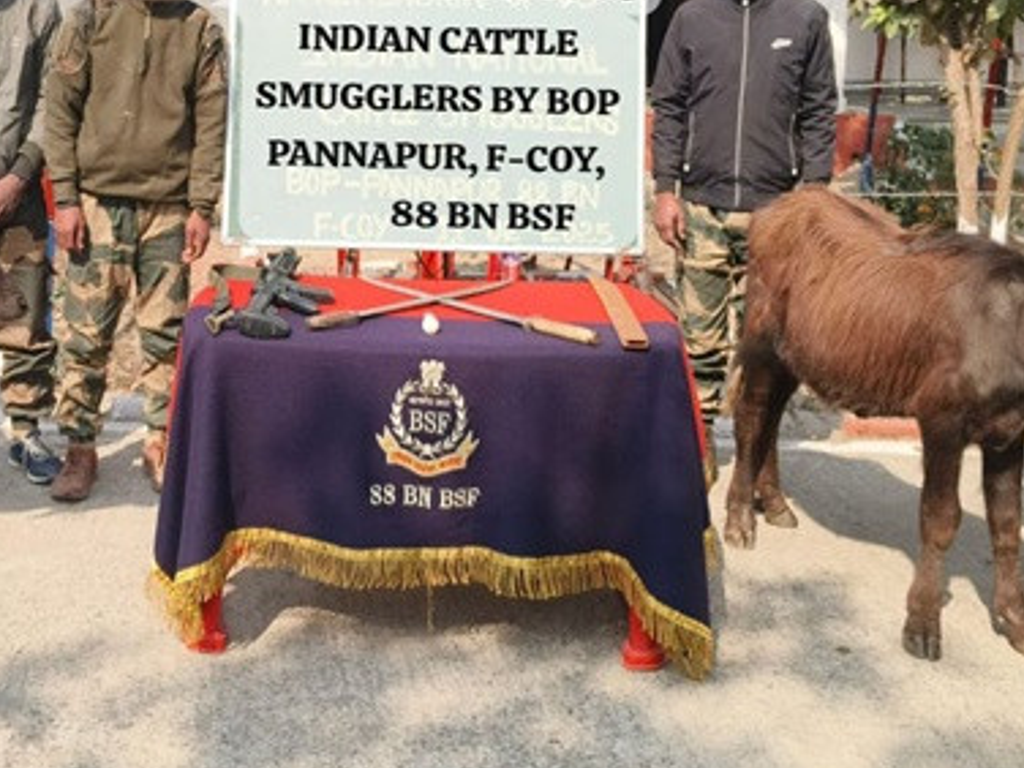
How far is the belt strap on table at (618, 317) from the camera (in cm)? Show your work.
Edges: (602, 277), (639, 349)
Actual span ~ 22.4 cm
Span in the image = sqrt((639 - 602)**2 + (349 - 277)**2) = 81 px
Focal length ~ 1450 px
Depth = focal length * actual span / span in the image = 1450 * 22.4 / 81 = 401.0 cm
